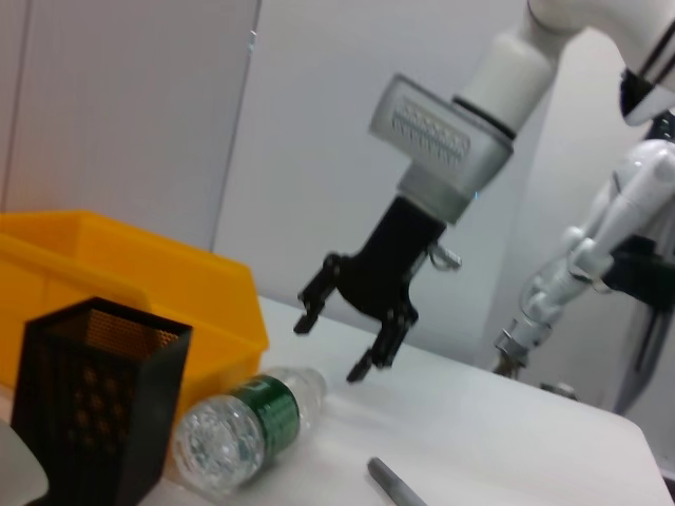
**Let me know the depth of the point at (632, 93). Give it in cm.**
197.5cm

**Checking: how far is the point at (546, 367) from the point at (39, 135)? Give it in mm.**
2290mm

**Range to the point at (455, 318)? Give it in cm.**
89.1cm

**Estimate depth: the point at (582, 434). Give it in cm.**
69.5cm

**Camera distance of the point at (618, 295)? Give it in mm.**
2400mm

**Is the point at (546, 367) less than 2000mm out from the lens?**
no

